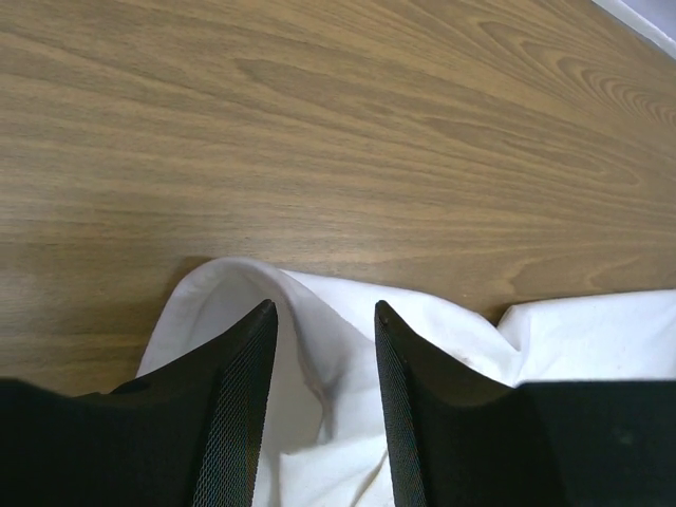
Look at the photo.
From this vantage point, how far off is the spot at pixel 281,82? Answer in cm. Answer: 19.5 cm or so.
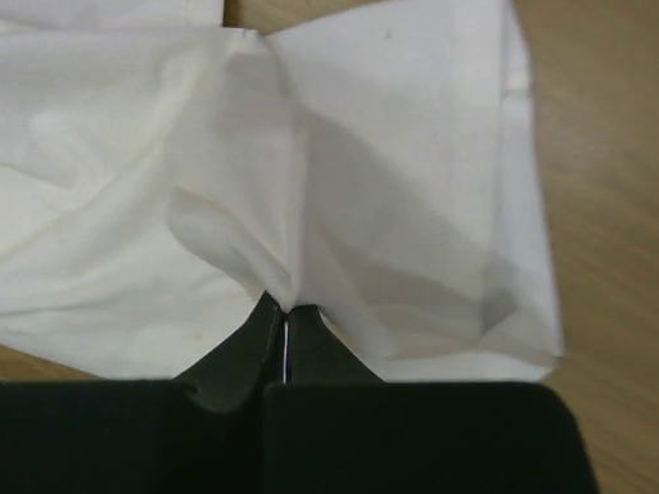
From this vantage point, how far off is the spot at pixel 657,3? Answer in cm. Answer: 22.1 cm or so.
